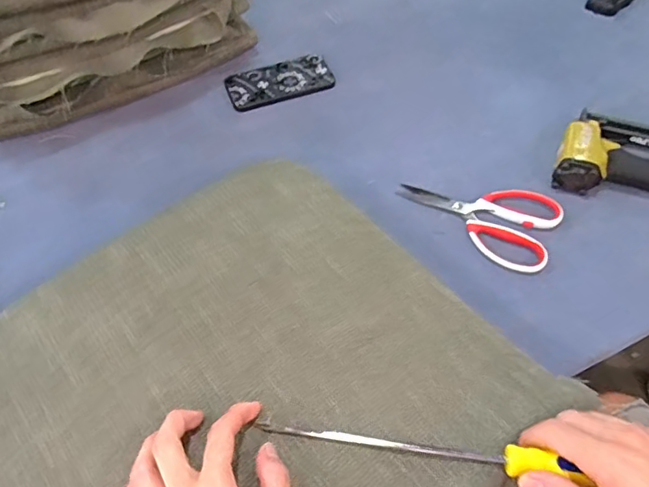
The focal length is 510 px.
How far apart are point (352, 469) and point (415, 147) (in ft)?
1.495

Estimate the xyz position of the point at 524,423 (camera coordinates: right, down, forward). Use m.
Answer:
(0.163, 0.148, 0.429)

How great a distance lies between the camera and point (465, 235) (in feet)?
2.010

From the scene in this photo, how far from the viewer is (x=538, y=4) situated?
0.930 meters

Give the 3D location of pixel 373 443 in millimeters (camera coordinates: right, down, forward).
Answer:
(39, 161, 413)

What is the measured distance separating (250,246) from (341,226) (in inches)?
3.91

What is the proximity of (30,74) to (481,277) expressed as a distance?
0.640m

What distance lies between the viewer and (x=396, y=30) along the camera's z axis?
0.869 m

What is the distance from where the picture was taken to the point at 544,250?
591 mm

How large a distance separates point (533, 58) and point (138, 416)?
2.566 ft

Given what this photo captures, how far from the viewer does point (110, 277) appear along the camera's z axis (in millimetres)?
508

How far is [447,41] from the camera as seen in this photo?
859 millimetres

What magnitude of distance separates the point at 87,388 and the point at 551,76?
0.784 metres

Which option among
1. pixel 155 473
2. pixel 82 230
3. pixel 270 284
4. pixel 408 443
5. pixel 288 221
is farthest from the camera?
pixel 82 230

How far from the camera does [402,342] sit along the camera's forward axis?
0.473 m

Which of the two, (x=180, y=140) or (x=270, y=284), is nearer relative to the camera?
(x=270, y=284)

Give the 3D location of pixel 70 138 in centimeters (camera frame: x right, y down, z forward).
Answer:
(-37.5, -15.5, 73.8)

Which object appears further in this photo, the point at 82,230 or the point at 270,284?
the point at 82,230

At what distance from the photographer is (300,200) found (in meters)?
0.576

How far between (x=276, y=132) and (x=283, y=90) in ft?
0.273

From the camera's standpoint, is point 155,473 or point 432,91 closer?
point 155,473

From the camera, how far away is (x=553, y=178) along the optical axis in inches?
25.59

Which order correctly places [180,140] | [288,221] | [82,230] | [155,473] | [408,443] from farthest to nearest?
[180,140], [82,230], [288,221], [408,443], [155,473]
